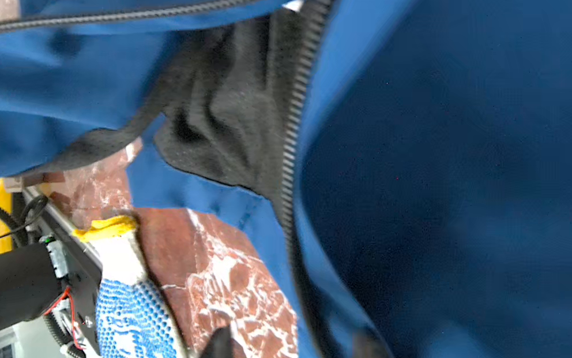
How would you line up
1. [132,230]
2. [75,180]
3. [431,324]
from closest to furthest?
[431,324], [132,230], [75,180]

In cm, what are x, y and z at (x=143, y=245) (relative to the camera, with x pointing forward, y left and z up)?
(28.8, 10.2, -4.2)

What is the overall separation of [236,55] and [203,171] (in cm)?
4.9

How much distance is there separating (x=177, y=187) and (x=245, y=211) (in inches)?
1.27

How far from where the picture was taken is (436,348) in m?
0.12

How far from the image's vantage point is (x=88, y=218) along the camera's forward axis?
35.8 cm

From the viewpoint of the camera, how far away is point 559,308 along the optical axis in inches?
4.10

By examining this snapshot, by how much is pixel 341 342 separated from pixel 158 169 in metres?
0.10

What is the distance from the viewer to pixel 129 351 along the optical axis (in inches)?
12.62

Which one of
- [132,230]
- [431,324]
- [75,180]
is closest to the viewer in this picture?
[431,324]

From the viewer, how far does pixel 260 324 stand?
208 millimetres

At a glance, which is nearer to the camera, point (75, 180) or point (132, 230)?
point (132, 230)

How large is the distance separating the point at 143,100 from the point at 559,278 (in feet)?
0.52

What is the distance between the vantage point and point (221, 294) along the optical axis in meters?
0.23

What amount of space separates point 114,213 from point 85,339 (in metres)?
0.17

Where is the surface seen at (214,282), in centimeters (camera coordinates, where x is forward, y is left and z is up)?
(23.0, 4.0, -5.3)

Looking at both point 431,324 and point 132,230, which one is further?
point 132,230

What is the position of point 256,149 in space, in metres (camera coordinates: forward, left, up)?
(0.157, 0.012, 0.012)

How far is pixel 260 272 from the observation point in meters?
0.20

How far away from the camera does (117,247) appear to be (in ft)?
0.95

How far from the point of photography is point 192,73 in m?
0.16

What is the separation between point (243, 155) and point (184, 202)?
40 millimetres
